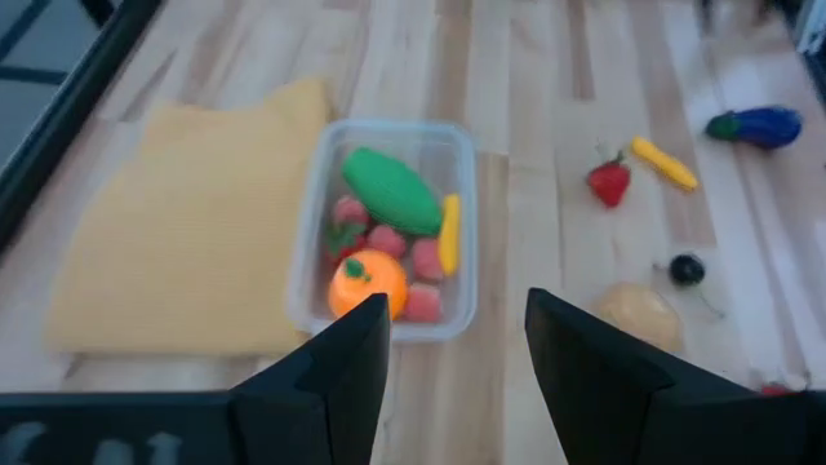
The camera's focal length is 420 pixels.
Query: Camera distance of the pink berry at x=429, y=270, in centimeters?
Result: Approximately 31.1 centimeters.
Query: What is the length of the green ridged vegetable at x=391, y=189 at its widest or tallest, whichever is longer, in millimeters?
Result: Approximately 91 millimeters.
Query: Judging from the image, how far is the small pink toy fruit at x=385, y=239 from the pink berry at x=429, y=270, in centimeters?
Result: It's about 4.1 centimeters.
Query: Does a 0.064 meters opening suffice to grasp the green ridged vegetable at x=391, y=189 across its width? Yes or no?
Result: yes
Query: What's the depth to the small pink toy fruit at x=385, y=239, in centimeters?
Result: Somewhere near 31.8 centimeters.
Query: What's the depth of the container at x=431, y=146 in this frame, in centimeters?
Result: Somewhere near 34.3 centimeters.
